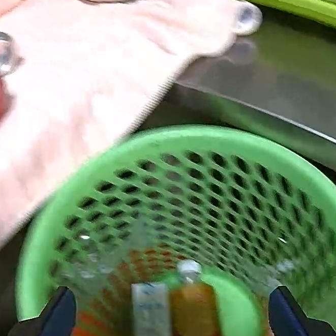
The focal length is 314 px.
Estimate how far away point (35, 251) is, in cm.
22.5
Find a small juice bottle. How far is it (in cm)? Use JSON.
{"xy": [196, 321], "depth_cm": 35.4}
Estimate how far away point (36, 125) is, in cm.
26.0
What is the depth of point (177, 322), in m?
0.358
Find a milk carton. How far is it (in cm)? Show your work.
Pixel: (153, 329)
Edges: (131, 328), (171, 325)
Span in pixels = √((171 − 131)² + (328 − 325)²) = 40 px
Actual span ≈ 4.8 cm
Distance from the camera = focal length × actual span / span in pixels = 314 × 4.8 / 40 = 37.7 cm
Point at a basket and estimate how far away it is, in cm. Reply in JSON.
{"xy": [181, 134], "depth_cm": 28.7}
